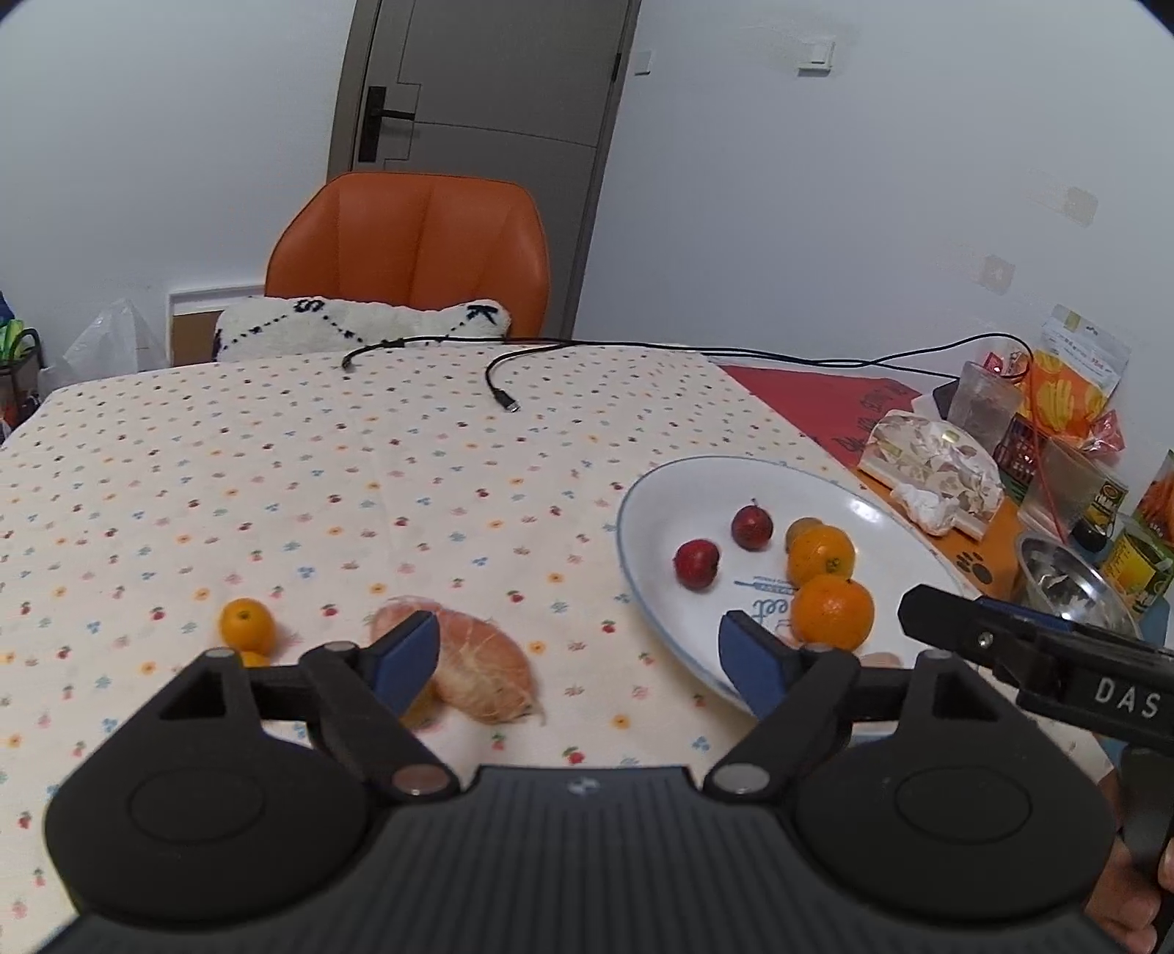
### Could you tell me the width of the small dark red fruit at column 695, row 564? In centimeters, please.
2.3 cm

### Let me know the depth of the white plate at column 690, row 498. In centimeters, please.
Around 31.4 cm.

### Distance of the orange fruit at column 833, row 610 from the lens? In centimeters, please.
It's roughly 23.7 cm from the lens.

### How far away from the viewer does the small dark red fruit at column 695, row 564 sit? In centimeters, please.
I'd say 26.9 cm.

